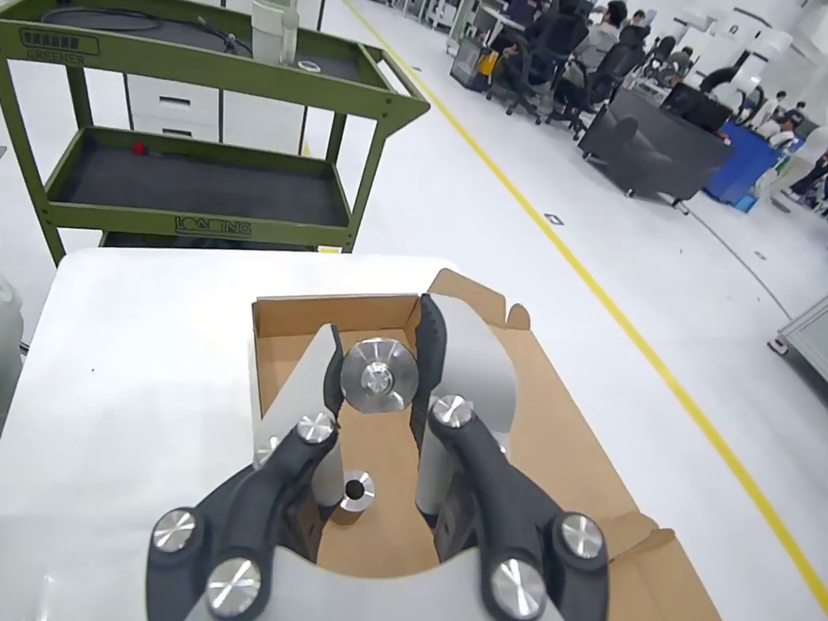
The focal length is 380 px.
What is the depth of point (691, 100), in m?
2.96
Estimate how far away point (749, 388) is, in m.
1.85
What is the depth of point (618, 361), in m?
1.63
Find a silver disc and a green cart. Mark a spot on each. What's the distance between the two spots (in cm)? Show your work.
Silver disc: pixel (379, 376), depth ≈ 11.1 cm
Green cart: pixel (140, 187), depth ≈ 85.8 cm
Difference in the image plane ≈ 67.4 cm
Depth difference = 85.8 - 11.1 = 74.7 cm
Total distance = √(difference in the image plane² + depth difference²) = √(67.4² + 74.7²) = 100.6 cm
